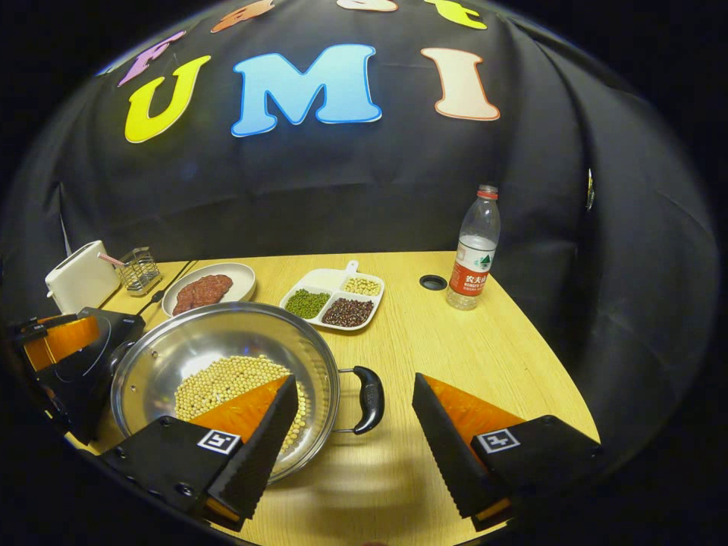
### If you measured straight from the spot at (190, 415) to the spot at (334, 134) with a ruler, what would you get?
Roughly 63.9 centimeters

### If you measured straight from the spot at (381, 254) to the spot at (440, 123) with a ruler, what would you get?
Roughly 41.2 centimeters

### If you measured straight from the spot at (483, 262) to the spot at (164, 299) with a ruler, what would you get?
Roughly 59.3 centimeters

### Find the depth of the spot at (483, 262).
Roughly 35.5 centimeters

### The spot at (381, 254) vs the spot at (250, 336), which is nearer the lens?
The spot at (250, 336)

